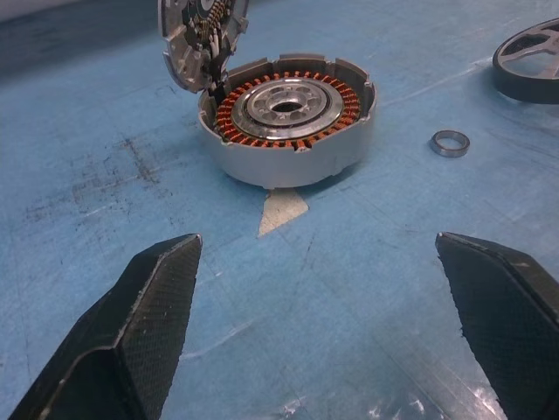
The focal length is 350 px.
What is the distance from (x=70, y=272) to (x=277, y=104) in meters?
0.14

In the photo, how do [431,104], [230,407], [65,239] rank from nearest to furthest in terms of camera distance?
[230,407] → [65,239] → [431,104]

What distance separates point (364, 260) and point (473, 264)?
6.8 cm

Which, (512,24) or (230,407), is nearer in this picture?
(230,407)

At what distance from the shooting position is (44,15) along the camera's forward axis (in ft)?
1.46

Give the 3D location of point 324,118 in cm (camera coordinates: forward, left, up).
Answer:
(17.5, -2.2, 4.8)

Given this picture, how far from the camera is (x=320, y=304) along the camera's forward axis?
13.8 centimetres

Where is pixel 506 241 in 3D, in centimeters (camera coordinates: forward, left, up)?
(15.1, -9.9, -1.2)

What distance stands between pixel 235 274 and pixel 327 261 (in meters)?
0.04

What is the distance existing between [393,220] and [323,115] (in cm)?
6.4

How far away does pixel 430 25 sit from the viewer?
1.026ft

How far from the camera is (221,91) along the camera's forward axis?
0.20m

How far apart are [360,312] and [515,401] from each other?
0.07m

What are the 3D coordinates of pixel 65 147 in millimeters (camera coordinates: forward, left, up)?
(235, 148, 45)

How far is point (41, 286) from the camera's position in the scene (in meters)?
0.16

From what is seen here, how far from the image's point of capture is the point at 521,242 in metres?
0.15

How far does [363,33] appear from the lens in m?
0.32

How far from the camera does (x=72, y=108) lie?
0.27 meters

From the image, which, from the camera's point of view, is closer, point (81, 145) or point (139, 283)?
point (139, 283)

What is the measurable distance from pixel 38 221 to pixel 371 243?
0.586ft

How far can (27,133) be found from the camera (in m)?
0.26

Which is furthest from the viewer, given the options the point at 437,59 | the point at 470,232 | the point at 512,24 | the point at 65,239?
the point at 512,24
